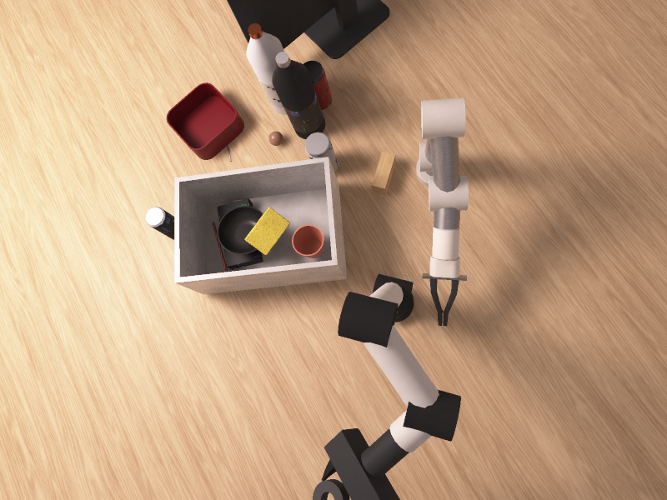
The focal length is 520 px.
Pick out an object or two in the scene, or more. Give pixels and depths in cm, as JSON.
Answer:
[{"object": "cup", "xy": [308, 241], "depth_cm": 134.3}, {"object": "jar", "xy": [320, 148], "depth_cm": 125.8}, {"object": "sponge", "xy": [267, 231], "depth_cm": 125.8}, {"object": "block", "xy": [383, 173], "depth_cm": 131.3}]

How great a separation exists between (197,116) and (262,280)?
1.844ft

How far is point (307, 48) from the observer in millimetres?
1491

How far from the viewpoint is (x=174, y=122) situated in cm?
146.8

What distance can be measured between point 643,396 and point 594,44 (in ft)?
2.918

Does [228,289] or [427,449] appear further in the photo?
[228,289]

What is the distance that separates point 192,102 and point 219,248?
45.0cm

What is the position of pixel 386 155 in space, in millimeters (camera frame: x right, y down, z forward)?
(135, -241, 1324)

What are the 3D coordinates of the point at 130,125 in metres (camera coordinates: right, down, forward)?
(-0.594, -0.365, 1.519)

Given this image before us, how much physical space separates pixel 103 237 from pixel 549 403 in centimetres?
121.8

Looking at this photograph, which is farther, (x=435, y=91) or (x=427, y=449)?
(x=435, y=91)

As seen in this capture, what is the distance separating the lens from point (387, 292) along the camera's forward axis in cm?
95.5

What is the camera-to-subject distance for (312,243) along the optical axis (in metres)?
1.340

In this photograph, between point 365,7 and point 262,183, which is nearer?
point 262,183

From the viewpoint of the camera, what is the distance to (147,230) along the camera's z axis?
142.8 centimetres

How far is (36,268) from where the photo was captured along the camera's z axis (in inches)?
57.14

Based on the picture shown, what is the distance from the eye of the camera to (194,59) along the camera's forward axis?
1.541 meters

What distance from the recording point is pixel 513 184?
4.282 feet
